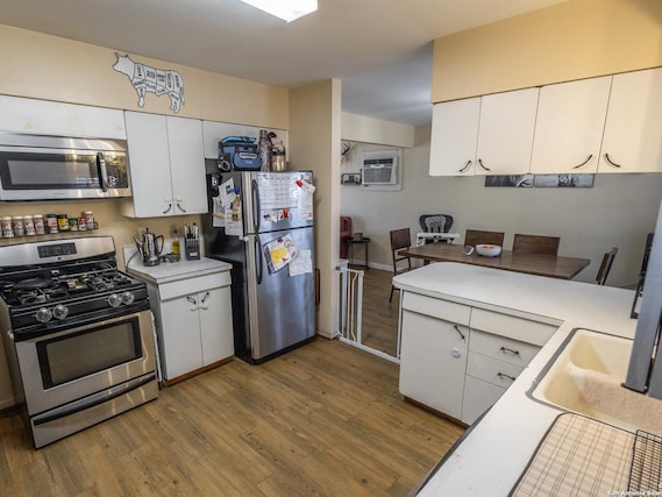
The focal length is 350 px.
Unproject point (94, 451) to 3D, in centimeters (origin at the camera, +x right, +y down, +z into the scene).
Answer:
(-133, 114, 199)

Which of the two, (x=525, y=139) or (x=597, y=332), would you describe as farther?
(x=525, y=139)

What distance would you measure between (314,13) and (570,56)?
1309 millimetres

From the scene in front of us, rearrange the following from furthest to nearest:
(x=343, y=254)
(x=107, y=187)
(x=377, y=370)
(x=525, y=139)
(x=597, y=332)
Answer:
(x=343, y=254)
(x=377, y=370)
(x=107, y=187)
(x=525, y=139)
(x=597, y=332)

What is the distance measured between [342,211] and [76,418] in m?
5.17

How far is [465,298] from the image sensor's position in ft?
6.17

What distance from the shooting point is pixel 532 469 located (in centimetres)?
78

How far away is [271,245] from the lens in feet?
9.25

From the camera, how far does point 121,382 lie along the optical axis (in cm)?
227

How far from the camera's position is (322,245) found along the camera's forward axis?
326cm

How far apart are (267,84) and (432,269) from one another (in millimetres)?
2183

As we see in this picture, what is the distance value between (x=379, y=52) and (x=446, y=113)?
641 mm

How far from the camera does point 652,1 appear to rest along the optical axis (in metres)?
1.51

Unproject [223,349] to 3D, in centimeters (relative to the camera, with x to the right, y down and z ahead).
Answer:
(-88, 83, 289)

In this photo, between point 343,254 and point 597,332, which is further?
point 343,254

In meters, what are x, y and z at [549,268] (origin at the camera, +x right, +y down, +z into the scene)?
(1.79, 0.16, 2.84)

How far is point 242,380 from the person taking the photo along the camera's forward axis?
2698mm

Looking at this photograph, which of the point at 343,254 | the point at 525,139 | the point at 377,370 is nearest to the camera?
the point at 525,139

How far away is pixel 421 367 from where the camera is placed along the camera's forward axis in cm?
219

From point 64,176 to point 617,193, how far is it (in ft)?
16.4

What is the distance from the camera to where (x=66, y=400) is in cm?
206

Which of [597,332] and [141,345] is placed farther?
[141,345]

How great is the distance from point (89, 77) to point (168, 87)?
49 centimetres
